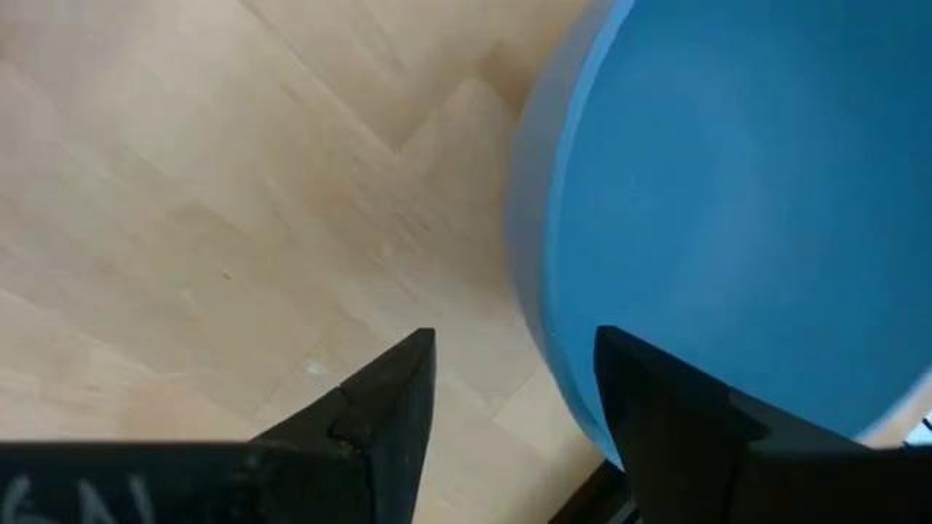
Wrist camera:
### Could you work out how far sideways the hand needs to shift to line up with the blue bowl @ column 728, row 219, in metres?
right 0.080 m

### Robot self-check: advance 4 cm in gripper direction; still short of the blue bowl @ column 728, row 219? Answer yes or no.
yes

